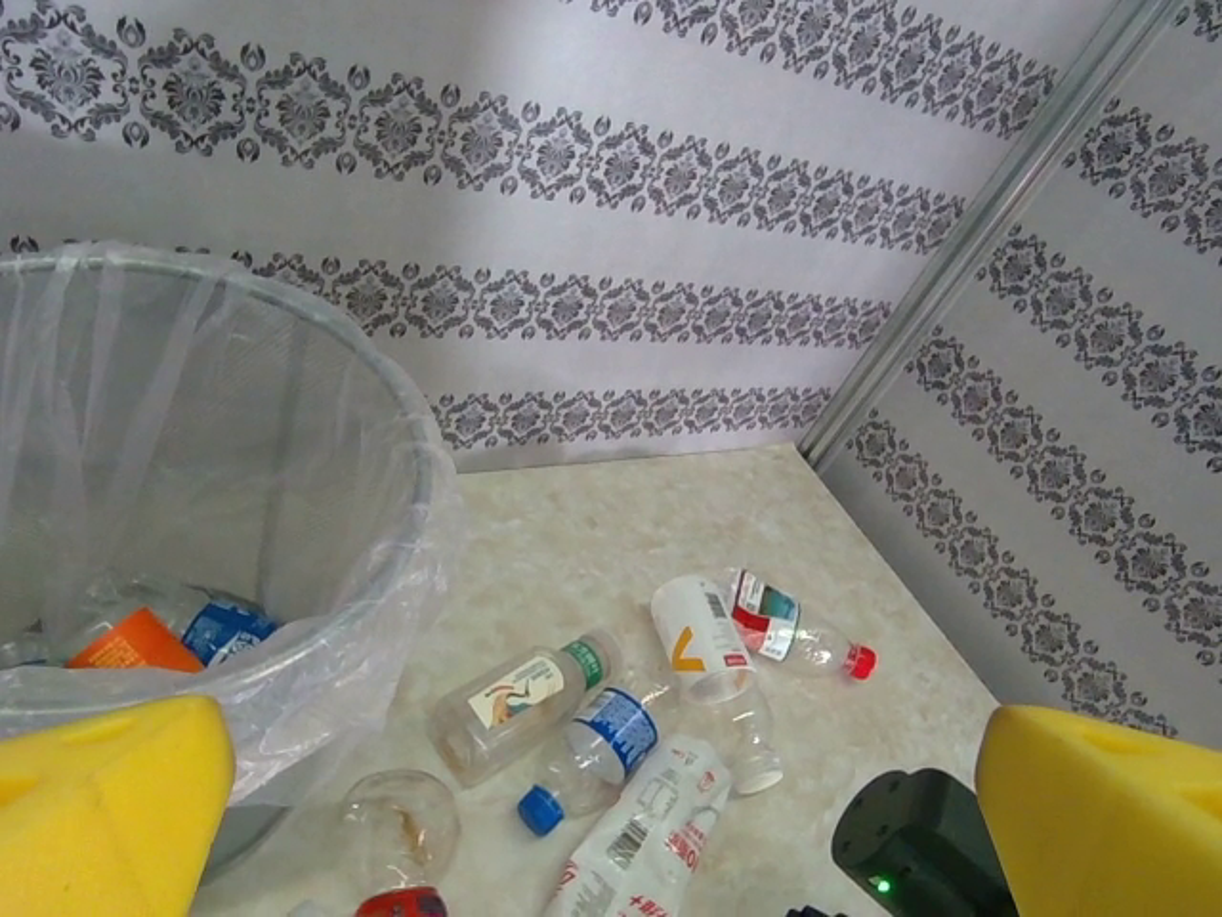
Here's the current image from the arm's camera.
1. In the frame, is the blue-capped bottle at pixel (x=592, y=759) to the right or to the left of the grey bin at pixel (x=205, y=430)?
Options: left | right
right
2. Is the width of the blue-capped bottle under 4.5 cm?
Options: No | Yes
No
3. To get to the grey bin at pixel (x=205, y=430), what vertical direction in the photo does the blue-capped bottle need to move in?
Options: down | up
up
